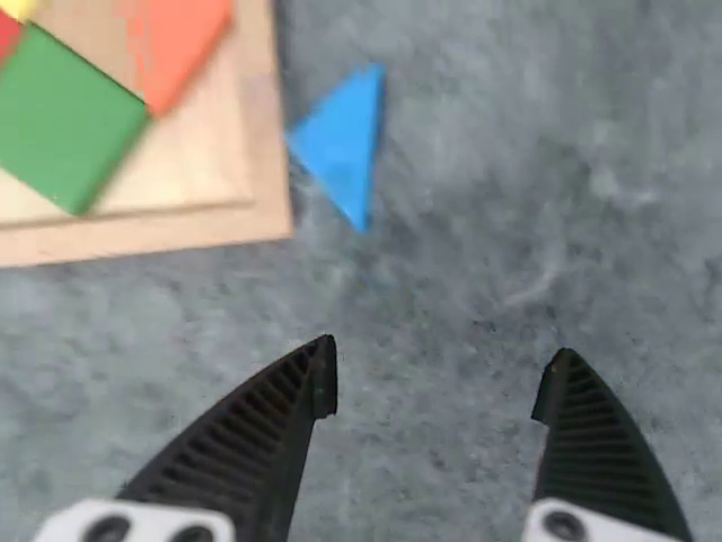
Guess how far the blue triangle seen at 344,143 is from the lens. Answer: 14.2 centimetres.
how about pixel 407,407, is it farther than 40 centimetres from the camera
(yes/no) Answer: No.
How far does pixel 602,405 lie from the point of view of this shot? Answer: 10.0 centimetres.
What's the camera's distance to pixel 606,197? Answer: 15.5 centimetres.
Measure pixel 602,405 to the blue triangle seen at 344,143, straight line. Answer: 9.0 centimetres.
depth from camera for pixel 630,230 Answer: 15.7 centimetres.
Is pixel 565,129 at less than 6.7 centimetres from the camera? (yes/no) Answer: No.
